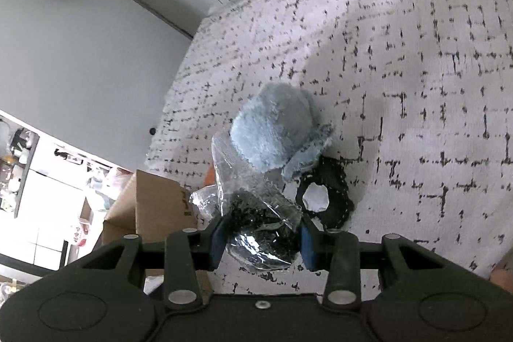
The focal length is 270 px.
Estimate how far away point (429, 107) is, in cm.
20.5
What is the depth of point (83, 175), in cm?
214.9
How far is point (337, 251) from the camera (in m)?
0.08
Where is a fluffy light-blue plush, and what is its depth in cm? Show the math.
Location: (274, 128)
Edge pixels: (249, 99), (315, 165)
Apparent size = sqrt((315 - 249)**2 + (165 - 99)**2) = 93 px
Real size ~ 8.6 cm
Depth = focal length * real size / apparent size = 270 * 8.6 / 93 = 25.0 cm
